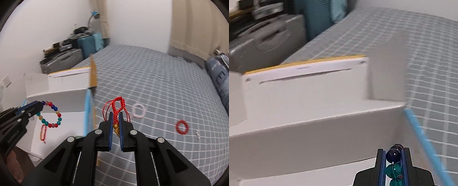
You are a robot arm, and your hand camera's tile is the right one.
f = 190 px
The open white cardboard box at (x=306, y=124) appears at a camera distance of 27 cm.
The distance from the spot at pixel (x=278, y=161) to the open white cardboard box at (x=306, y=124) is 10 cm.
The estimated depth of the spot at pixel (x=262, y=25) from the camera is 76 cm.
